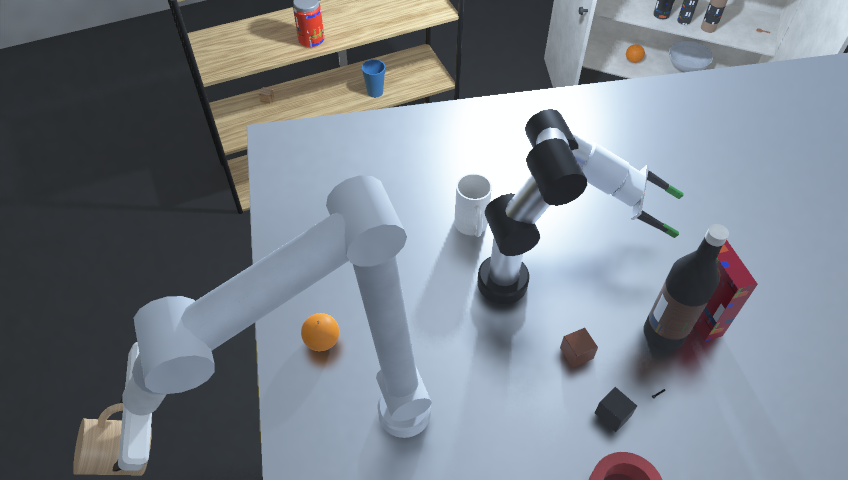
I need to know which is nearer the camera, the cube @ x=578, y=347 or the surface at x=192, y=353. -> The surface at x=192, y=353
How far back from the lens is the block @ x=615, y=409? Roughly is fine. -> 117 centimetres
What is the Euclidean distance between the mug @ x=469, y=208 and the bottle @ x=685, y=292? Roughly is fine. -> 43 centimetres
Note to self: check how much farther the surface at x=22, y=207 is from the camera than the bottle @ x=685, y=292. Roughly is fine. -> 147 centimetres
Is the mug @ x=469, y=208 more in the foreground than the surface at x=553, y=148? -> No
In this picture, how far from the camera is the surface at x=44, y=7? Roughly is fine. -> 311 centimetres
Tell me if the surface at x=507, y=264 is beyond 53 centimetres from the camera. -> Yes
